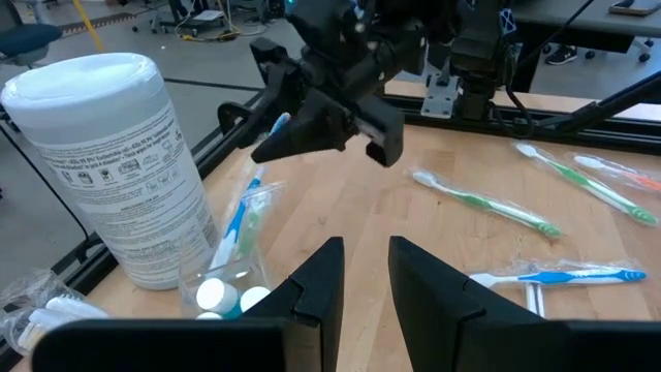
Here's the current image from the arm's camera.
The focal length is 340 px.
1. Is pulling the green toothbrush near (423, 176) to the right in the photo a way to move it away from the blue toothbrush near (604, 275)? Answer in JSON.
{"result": "no"}
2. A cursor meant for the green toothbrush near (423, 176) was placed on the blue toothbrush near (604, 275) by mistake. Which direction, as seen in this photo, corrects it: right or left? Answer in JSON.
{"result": "left"}
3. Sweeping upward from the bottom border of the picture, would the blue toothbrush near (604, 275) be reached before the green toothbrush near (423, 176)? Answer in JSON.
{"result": "yes"}
